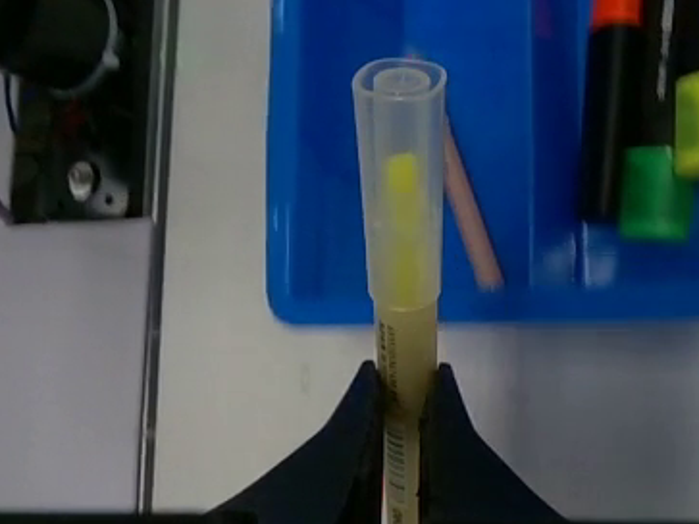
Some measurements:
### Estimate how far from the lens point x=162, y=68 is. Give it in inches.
I'd estimate 17.2 inches.

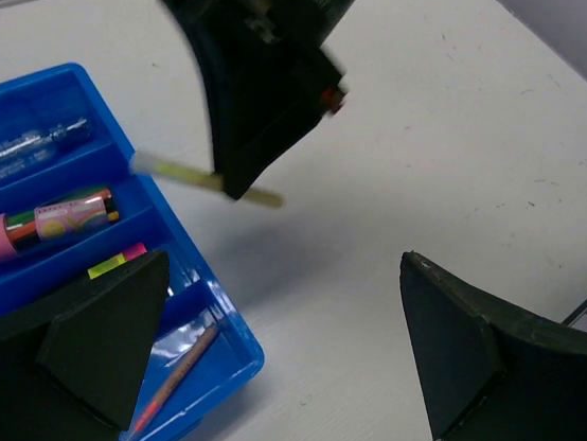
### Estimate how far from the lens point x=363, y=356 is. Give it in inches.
I'd estimate 16.2 inches.

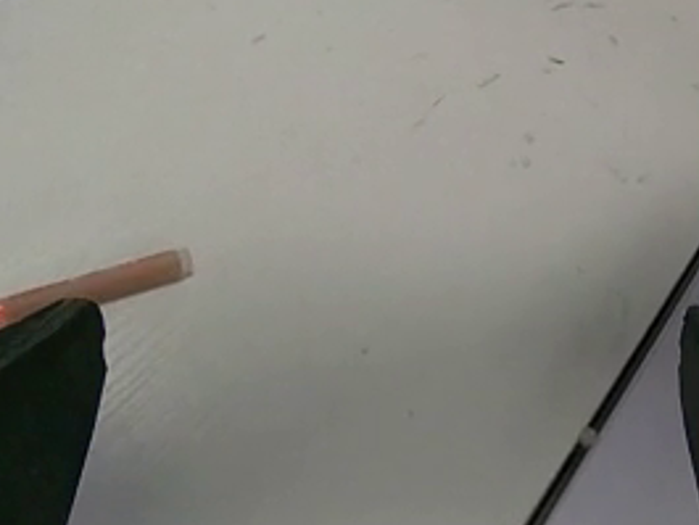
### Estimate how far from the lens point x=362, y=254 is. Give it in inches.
I'd estimate 19.4 inches.

